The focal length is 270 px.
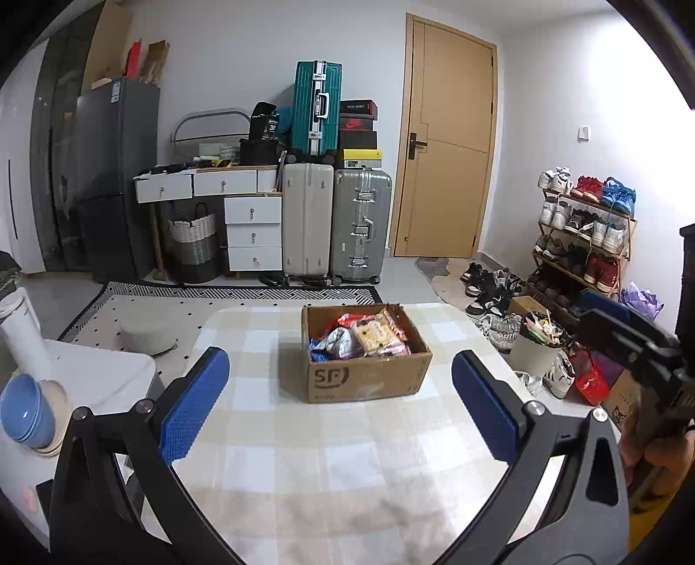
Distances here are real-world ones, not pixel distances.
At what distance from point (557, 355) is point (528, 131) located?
2.530m

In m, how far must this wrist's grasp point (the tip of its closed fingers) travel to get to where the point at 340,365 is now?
0.382

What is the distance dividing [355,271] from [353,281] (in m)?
0.102

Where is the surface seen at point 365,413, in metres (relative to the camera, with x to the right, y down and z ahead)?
(0.055, 0.278, 0.490)

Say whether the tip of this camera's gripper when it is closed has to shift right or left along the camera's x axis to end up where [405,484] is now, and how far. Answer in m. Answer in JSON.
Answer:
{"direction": "right", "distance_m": 0.114}

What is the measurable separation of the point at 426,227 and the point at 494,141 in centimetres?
148.0

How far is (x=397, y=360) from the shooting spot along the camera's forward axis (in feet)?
1.608

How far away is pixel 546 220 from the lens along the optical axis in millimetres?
1789

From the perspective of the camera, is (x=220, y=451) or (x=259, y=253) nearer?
(x=220, y=451)

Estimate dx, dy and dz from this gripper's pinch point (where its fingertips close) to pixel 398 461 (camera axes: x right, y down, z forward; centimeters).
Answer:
(10.7, 29.4, 25.0)

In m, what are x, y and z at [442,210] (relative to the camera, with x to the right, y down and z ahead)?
(1.236, -0.774, 2.909)

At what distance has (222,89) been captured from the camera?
5.834ft

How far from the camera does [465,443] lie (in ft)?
1.320

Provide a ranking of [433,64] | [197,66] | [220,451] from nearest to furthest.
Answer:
[220,451] → [197,66] → [433,64]

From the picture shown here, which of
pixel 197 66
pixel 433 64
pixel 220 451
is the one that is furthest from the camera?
pixel 433 64

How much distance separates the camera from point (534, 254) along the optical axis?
200.0cm

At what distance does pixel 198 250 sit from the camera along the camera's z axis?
1996mm

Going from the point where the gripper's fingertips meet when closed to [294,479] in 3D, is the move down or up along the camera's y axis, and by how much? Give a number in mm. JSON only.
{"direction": "down", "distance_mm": 300}

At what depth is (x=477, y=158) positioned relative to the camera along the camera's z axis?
8.774 feet

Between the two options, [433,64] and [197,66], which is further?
[433,64]

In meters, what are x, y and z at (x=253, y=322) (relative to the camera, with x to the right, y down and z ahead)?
(-0.249, 0.137, 0.751)

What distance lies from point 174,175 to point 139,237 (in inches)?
24.89

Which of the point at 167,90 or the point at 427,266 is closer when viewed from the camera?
the point at 167,90

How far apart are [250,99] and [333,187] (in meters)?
1.129

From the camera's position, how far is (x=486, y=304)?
6.985 ft

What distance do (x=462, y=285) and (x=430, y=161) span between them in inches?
54.48

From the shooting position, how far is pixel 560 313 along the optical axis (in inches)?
64.88
